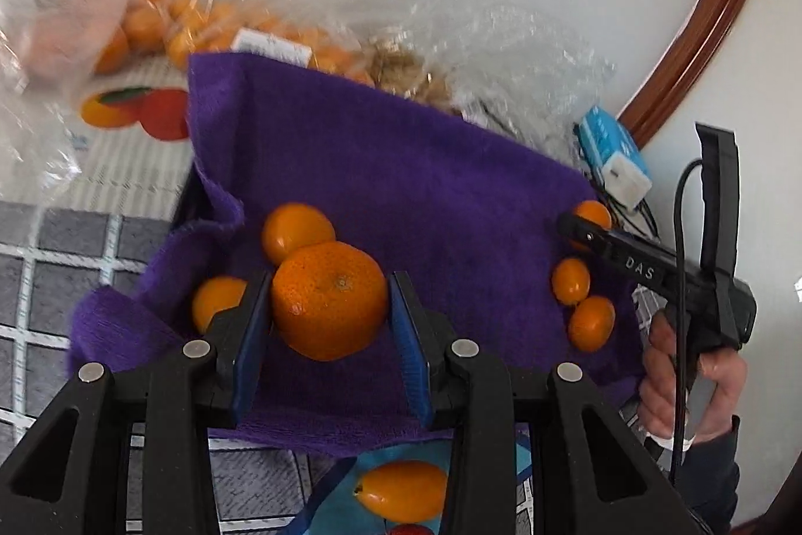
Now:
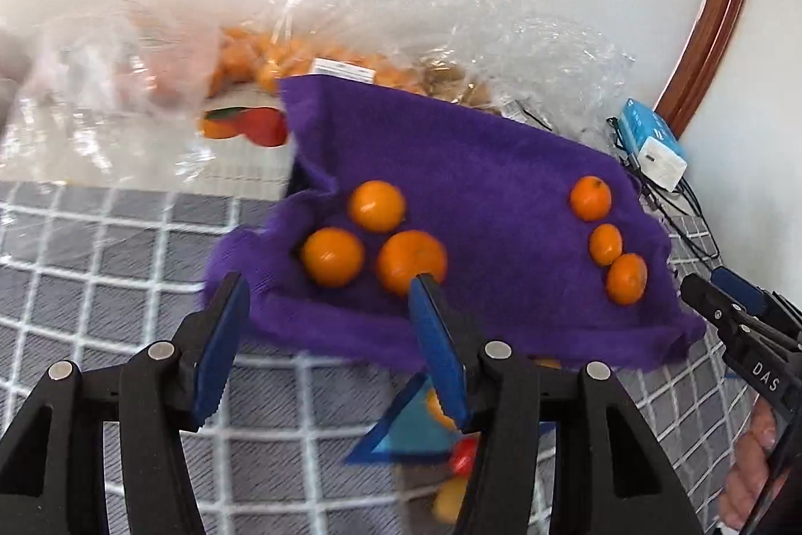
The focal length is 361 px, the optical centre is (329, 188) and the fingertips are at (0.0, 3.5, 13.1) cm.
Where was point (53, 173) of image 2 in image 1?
out of view
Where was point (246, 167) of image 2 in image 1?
[138, 169]
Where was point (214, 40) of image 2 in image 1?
[121, 2]
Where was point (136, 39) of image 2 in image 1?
[26, 1]
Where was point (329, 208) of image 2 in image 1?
[235, 238]
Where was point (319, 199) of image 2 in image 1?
[218, 231]
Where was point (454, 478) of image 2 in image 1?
out of view
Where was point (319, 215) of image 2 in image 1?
[220, 249]
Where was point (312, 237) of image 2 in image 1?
[203, 289]
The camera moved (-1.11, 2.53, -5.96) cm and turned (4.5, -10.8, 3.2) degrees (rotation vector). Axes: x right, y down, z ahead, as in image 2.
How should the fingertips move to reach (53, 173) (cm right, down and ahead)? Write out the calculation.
Same point in image 1: out of view, so can't triangulate
Depth by eye ≈ 19.9 cm
Right of the camera ≈ -19.5 cm
Down from the camera ≈ -1.1 cm
From the fingertips = (right, down, depth) − fingertips = (-19.5, -1.1, 19.9) − (0.0, 3.5, 13.1) = (-19.5, -4.6, 6.8) cm
Would closing now pinch that exact spot? no
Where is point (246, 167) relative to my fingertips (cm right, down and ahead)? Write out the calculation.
Same point in image 1: (138, 169)
Lens distortion: large, but it has little effect on this depth
Corrected for the turn = (138, 169) rotated by (-4.5, 10.8, -3.2) degrees = (218, 206)
Disparity in y = 206 − 167 = 39 px
Pixels from centre = 206 − 188 = 18 px
Depth = (focal length × move down − pixels from centre × move ahead) / disparity = (361 × 2.53 − 18 × (-5.96)) / 39 = (913.33 − (-107.28)) / 39 = 1020.61 / 39 = 26.2 cm
Right of the camera ≈ -6.2 cm
Down from the camera ≈ -1.6 cm
From the fingertips = (right, down, depth) − fingertips = (-6.2, -1.6, 26.2) − (0.0, 3.5, 13.1) = (-6.2, -5.1, 13.1) cm
Would closing now pinch that exact spot? no
